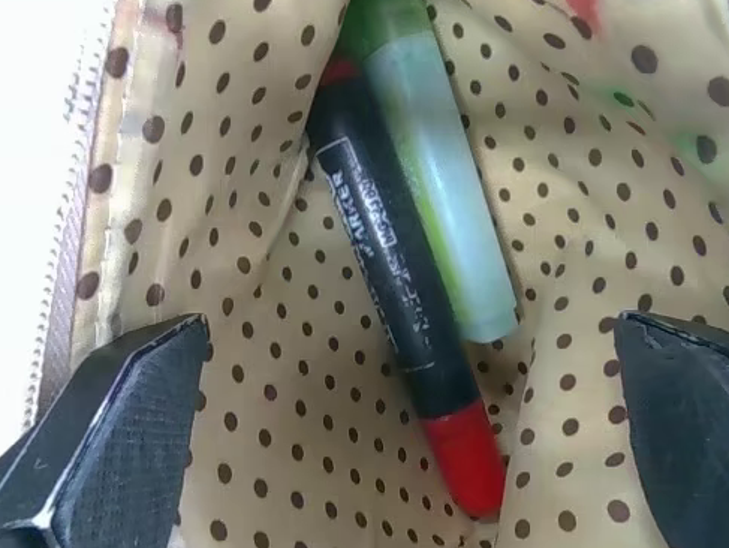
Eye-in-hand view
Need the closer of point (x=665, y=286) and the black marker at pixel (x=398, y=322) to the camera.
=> point (x=665, y=286)
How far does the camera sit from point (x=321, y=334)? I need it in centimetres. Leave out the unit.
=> 15.1
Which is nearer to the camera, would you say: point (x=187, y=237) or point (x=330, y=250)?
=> point (x=187, y=237)
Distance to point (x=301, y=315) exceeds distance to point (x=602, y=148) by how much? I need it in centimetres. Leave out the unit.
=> 2.1
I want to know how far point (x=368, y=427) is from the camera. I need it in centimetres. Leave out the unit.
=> 15.8
